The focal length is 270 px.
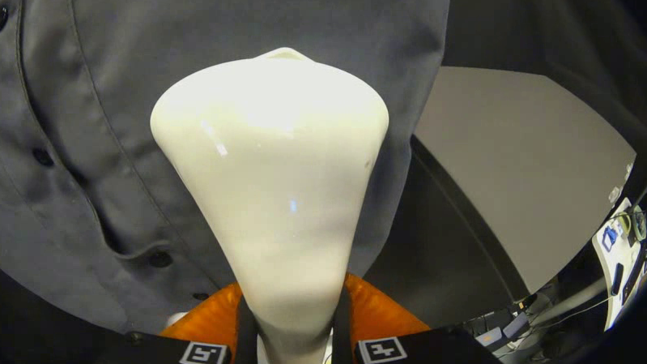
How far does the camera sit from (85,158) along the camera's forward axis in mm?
94

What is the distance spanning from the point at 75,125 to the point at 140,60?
52 millimetres

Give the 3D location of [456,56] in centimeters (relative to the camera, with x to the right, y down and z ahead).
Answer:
(54.9, -55.4, 85.3)

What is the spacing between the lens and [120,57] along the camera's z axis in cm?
7.6

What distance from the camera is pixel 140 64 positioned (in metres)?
0.082

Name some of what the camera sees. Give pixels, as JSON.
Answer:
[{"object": "button placket", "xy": [44, 110]}]

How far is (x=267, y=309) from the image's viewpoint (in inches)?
4.06

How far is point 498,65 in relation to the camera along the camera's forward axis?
2.941 feet

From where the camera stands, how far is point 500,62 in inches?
34.65

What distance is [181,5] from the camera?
0.073 metres

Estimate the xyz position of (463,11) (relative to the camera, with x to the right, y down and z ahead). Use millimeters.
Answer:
(560, -713, 690)

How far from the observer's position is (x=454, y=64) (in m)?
0.879
